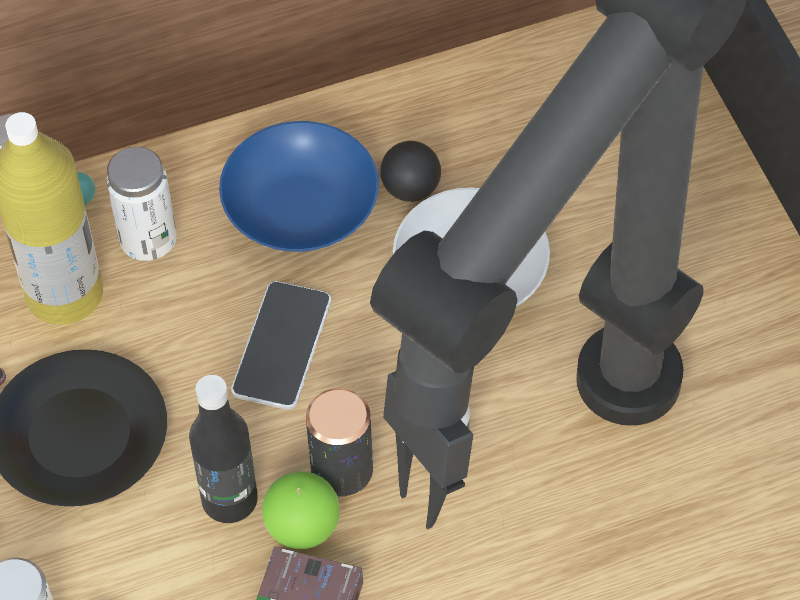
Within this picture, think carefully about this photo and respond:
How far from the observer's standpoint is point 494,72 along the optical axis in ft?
8.70

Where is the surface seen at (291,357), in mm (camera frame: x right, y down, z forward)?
(-119, 63, 2433)

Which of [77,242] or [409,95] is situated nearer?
[77,242]

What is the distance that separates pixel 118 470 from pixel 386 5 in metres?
0.80

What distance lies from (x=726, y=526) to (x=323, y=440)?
43.6cm

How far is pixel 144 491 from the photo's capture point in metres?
2.36

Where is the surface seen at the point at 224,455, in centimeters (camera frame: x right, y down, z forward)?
(-17.5, 15.5, 221.5)

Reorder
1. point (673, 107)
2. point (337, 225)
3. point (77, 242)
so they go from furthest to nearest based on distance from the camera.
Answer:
point (337, 225) > point (77, 242) > point (673, 107)

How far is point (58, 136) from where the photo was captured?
111.43 inches

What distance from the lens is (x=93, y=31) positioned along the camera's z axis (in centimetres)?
269.2

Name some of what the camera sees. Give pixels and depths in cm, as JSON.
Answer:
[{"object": "can", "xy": [340, 440], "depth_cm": 224.8}, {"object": "plate", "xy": [79, 427], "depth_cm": 239.4}]

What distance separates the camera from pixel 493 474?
236.1cm

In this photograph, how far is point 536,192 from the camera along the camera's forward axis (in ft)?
6.11

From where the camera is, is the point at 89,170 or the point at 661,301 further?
the point at 89,170

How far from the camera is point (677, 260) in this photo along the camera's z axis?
86.34 inches

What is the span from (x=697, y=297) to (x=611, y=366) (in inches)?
5.45

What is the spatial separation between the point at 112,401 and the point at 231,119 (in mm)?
401

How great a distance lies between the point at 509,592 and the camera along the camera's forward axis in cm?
228.8
